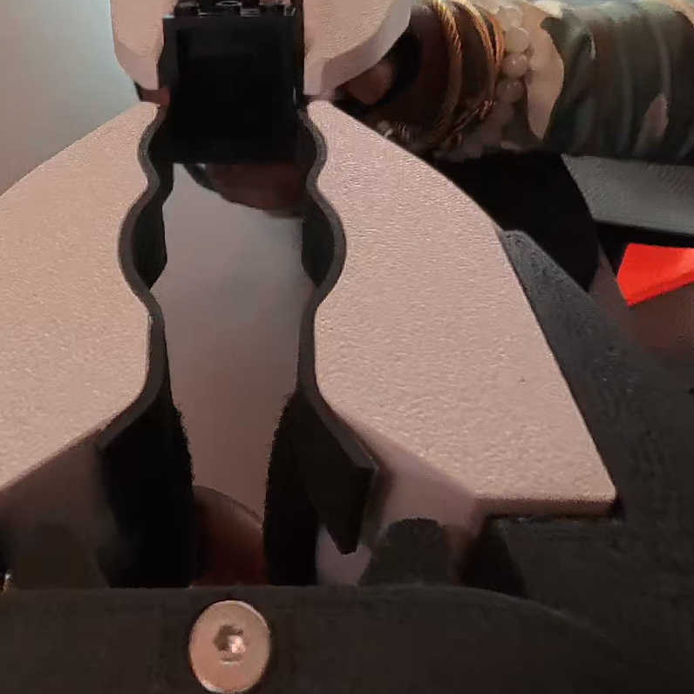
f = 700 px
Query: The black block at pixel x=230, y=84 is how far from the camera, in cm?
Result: Its depth is about 12.1 centimeters.
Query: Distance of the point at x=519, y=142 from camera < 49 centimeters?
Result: Yep.
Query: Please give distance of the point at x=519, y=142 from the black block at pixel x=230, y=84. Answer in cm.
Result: Close to 24.9 centimeters.
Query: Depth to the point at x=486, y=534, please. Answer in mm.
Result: It's roughly 71 millimeters from the lens.
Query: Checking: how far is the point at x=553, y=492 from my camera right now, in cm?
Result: Around 7.2 centimeters.
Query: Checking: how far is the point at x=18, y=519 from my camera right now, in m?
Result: Somewhere near 0.065 meters.
